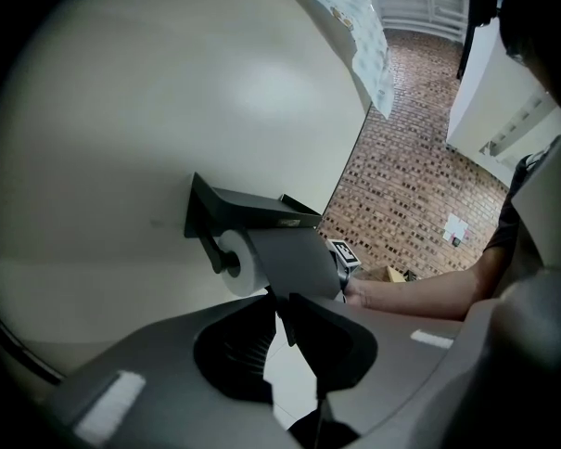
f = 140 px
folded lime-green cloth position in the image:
Not in this picture.
